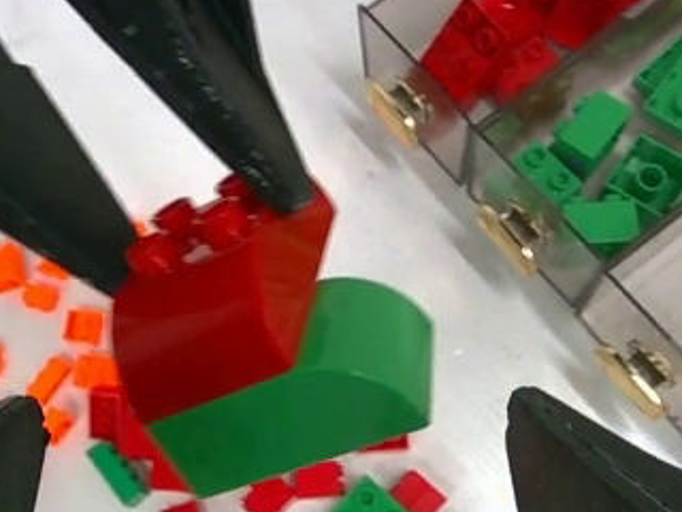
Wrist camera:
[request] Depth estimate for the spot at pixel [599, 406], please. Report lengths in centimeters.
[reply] 38 centimeters
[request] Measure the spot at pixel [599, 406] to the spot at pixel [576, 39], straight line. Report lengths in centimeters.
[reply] 18 centimeters
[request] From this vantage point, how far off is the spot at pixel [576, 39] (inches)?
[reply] 17 inches
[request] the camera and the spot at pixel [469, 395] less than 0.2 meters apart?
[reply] No
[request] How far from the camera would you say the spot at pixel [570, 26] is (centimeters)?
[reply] 42 centimeters
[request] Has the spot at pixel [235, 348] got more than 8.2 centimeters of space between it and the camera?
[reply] Yes
